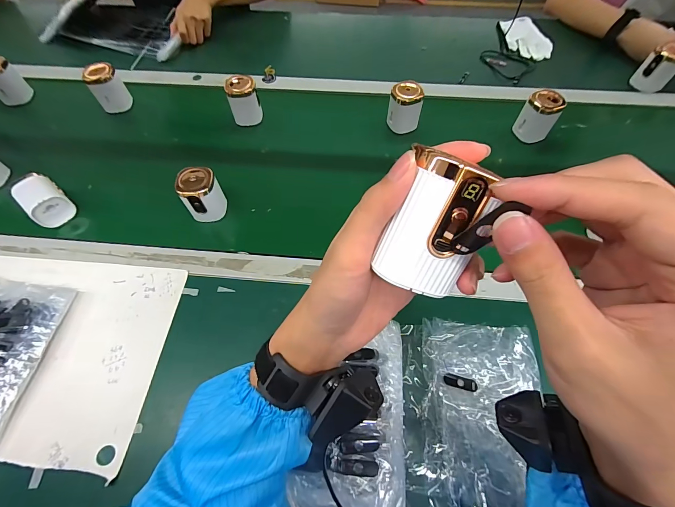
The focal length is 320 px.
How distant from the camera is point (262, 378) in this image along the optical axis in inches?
9.34

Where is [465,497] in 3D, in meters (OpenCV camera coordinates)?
(0.134, 0.255, 0.336)

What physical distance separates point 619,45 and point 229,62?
923mm

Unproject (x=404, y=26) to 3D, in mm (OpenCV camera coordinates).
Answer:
(167, -567, 805)

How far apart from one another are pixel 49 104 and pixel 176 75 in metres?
0.30

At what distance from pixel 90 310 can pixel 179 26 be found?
66.2cm

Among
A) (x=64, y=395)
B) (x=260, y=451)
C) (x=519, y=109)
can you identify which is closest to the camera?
(x=260, y=451)

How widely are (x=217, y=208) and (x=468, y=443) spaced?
46.9 centimetres

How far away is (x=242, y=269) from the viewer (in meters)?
0.48

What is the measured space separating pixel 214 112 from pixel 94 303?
1.821 ft

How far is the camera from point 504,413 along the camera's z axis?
8.11 inches

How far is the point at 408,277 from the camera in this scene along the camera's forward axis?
0.18 m

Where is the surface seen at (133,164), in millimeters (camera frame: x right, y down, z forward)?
(-489, -213, 769)

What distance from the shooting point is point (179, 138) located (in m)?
0.81

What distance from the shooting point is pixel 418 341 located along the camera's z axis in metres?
0.42

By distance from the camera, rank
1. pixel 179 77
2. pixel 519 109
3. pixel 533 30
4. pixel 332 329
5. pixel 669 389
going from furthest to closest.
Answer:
pixel 533 30 > pixel 179 77 > pixel 519 109 > pixel 332 329 > pixel 669 389

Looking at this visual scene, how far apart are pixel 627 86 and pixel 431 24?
46.6 centimetres

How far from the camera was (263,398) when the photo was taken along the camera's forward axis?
23.7 cm

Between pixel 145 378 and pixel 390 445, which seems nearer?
pixel 390 445

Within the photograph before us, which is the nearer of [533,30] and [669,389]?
[669,389]

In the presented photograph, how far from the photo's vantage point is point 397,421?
357 mm

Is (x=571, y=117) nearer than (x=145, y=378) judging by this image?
No

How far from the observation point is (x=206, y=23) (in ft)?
2.51
